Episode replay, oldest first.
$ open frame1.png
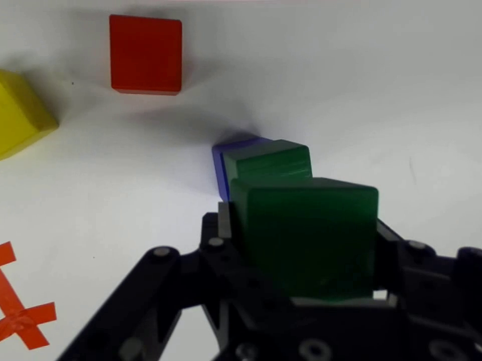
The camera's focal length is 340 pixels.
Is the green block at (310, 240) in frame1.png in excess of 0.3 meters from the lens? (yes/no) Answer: No
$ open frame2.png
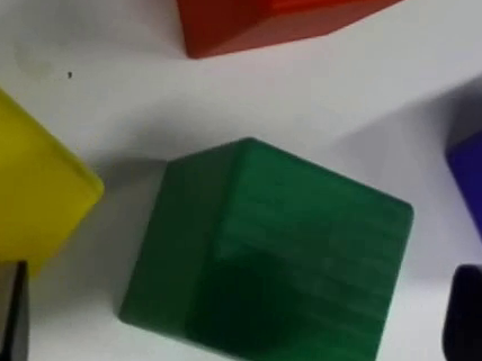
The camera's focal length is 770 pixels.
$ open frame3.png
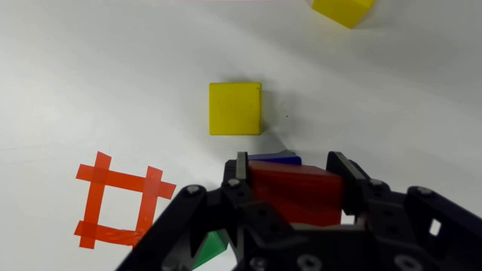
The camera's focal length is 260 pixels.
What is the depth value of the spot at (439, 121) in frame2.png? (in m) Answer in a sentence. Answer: The spot at (439, 121) in frame2.png sits 0.270 meters from the camera.
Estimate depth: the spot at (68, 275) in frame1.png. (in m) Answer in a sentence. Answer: The camera sees the spot at (68, 275) in frame1.png at a depth of 0.305 meters.
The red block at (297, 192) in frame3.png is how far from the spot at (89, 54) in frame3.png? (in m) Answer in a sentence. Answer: Taking depth into account, the spot at (89, 54) in frame3.png and the red block at (297, 192) in frame3.png are 0.290 meters apart.
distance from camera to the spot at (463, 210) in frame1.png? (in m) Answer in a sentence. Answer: The distance between the lens and the spot at (463, 210) in frame1.png is 0.394 meters.
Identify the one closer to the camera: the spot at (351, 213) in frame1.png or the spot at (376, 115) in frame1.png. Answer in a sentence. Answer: Of the spot at (351, 213) in frame1.png and the spot at (376, 115) in frame1.png, the shallower in depth is the spot at (351, 213) in frame1.png.
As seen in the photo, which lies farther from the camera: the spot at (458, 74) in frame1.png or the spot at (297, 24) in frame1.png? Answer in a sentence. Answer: Of the spot at (458, 74) in frame1.png and the spot at (297, 24) in frame1.png, the one farther from the camera is the spot at (458, 74) in frame1.png.
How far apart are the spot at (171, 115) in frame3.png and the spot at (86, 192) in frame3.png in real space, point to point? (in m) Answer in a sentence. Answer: Measured point to point, the spot at (171, 115) in frame3.png and the spot at (86, 192) in frame3.png are 0.137 meters apart.
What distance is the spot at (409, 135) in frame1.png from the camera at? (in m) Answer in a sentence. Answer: The camera is separated from the spot at (409, 135) in frame1.png by 0.359 meters.
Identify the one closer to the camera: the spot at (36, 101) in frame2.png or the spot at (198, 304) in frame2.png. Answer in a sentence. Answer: Of the spot at (198, 304) in frame2.png and the spot at (36, 101) in frame2.png, the one nearer the lens is the spot at (198, 304) in frame2.png.
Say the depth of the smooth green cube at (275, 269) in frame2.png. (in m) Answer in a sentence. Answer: The depth of the smooth green cube at (275, 269) in frame2.png is 0.183 meters.
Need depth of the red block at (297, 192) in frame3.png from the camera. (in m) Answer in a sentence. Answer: The depth of the red block at (297, 192) in frame3.png is 0.142 meters.
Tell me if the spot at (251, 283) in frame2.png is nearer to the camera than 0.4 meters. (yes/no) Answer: Yes
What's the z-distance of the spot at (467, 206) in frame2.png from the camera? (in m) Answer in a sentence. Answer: Relative to the camera, the spot at (467, 206) in frame2.png sits at a depth of 0.272 meters.
